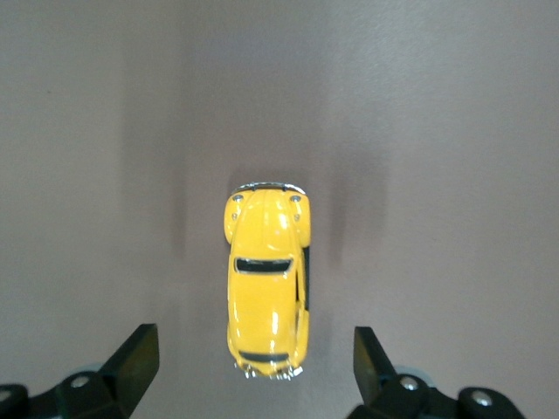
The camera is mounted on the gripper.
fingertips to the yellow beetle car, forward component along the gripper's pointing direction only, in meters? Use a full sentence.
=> The remaining forward travel before the fingers are even with the yellow beetle car is 0.007 metres.
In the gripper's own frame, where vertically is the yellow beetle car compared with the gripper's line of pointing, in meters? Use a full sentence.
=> In the wrist camera image, the vertical offset of the yellow beetle car from the gripper's pointing line is 0.056 metres up.
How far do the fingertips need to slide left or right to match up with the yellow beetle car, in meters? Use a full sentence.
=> The lateral offset of the yellow beetle car from the gripper fingertips is 0.004 metres to the right.
